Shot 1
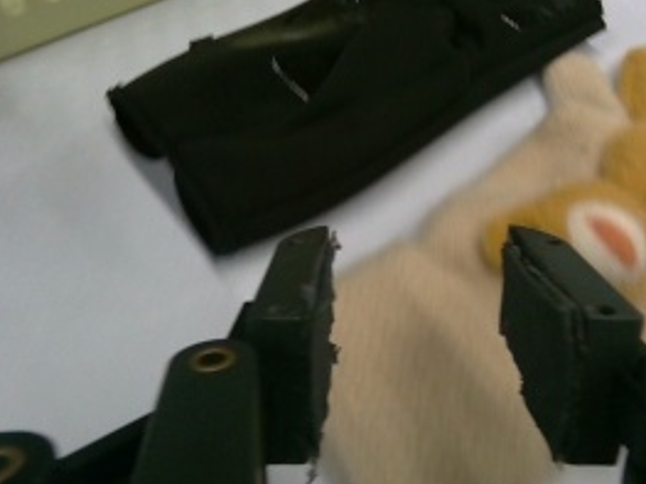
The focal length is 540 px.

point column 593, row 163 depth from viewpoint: 15 centimetres
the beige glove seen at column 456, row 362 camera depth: 13 centimetres
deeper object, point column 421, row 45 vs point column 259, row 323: point column 421, row 45
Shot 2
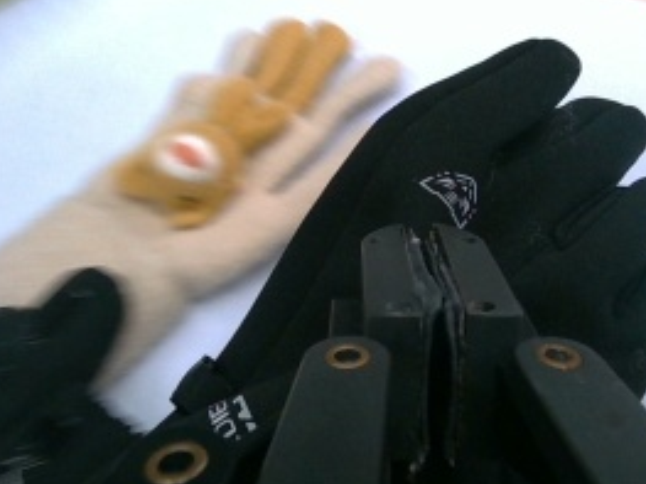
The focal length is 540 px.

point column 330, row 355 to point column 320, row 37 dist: 23 centimetres
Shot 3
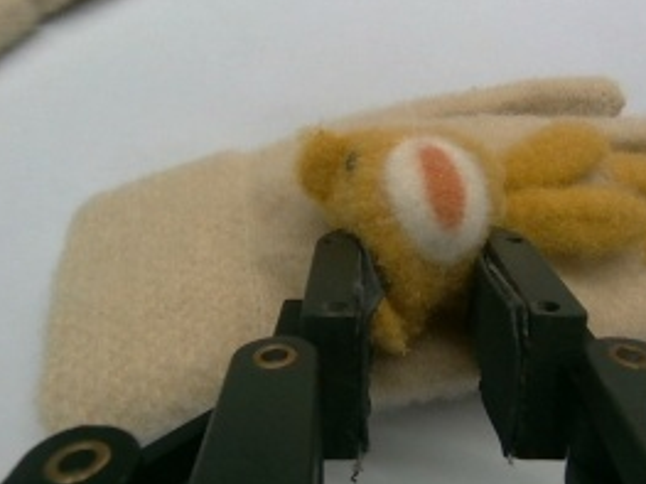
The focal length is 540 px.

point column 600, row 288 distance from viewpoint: 10 centimetres
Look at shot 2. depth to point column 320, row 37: 27 centimetres
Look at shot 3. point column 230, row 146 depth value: 19 centimetres
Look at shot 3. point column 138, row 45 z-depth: 22 centimetres
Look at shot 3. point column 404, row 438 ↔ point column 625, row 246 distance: 7 centimetres
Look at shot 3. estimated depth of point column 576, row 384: 7 centimetres
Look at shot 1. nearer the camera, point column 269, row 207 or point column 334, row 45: point column 269, row 207
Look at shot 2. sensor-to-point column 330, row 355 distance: 7 centimetres
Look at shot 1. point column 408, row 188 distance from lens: 18 centimetres
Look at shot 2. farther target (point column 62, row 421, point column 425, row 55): point column 425, row 55
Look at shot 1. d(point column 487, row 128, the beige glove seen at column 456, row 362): 10 centimetres
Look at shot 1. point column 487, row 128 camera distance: 19 centimetres
